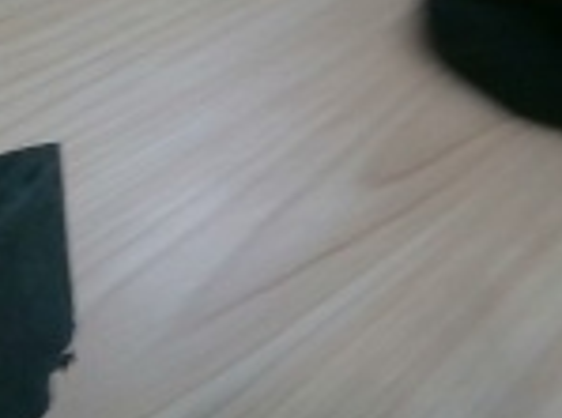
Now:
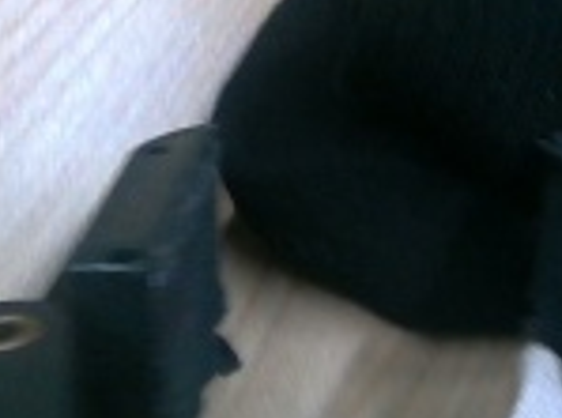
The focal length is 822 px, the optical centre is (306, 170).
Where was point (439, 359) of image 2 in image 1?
[531, 127]
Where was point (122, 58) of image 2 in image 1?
out of view
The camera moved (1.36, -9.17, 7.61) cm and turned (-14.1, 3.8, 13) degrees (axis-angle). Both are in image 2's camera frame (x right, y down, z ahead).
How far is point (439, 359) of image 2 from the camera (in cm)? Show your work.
Match in image 1: (531, 127)
Lens distortion: small
Corrected for the turn = (531, 127) rotated by (14.1, -3.8, -13) degrees = (444, -125)
Disparity in y = -125 - 359 = -484 px
Pixels from centre = -125 - 170 = -295 px
Depth = (focal length * move down - pixels from centre * move ahead) / disparity = (822 * (-9.17) - (-295) * 7.61) / (-484) = (-7537.74 - (-2244.95)) / (-484) = -5292.79 / (-484) = 10.9 cm
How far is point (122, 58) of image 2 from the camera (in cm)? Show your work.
Match in image 1: out of view, so can't triangulate
Depth by eye ≈ 12.4 cm
